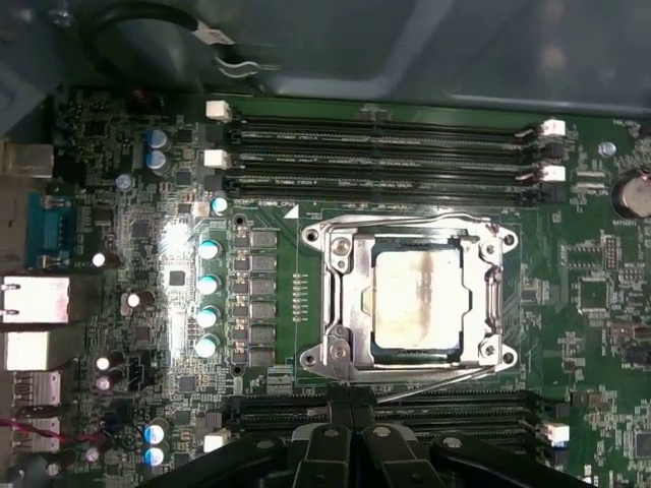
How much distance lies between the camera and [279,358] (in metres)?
0.182

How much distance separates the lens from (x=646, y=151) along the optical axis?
204 millimetres

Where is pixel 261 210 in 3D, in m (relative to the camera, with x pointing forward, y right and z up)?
(0.183, -0.029, 0.017)

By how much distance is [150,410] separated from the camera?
0.176m

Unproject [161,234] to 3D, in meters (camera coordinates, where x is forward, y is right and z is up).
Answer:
(0.178, -0.073, 0.007)

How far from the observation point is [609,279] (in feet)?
0.657

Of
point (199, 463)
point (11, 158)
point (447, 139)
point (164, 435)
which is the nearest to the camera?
point (199, 463)

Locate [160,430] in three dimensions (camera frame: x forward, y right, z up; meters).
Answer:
(0.168, -0.070, -0.077)

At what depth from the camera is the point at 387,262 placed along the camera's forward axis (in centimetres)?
18.1

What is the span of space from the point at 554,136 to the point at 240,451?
18.3cm

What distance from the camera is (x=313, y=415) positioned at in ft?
0.587

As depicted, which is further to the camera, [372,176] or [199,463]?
[372,176]

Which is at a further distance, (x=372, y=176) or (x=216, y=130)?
(x=372, y=176)

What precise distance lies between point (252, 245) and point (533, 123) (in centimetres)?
14.0

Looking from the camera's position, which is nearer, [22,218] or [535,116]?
[22,218]

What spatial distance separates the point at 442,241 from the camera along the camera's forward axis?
18.6cm

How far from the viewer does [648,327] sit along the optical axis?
0.186 metres

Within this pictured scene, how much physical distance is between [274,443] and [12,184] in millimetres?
138

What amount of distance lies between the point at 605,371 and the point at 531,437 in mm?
54

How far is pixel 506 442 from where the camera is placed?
188 millimetres

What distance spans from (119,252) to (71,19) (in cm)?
9.0

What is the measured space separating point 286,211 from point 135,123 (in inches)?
3.07

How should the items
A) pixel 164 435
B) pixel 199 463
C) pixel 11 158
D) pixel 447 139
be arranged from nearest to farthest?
pixel 199 463
pixel 11 158
pixel 164 435
pixel 447 139
